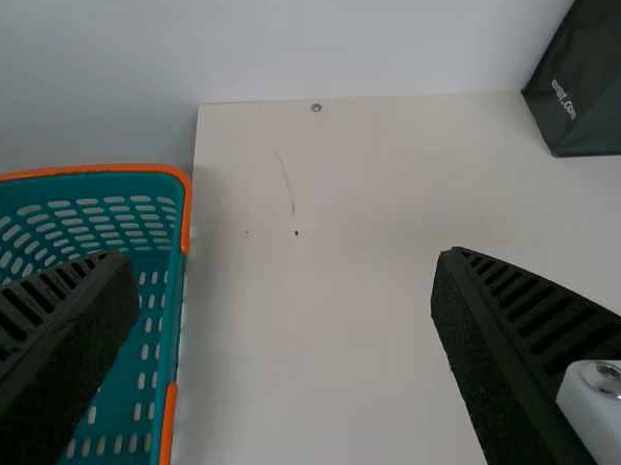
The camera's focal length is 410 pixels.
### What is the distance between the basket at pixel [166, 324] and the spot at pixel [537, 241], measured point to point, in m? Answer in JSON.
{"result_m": 0.426}

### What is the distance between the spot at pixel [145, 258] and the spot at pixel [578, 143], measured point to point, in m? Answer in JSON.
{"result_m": 0.635}

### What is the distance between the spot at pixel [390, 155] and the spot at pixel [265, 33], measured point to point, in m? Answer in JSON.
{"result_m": 0.226}

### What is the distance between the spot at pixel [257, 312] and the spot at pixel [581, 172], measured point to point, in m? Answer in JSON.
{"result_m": 0.465}

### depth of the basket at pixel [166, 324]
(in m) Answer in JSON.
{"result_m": 0.367}

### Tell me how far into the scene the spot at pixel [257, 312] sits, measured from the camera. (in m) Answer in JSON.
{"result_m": 0.441}

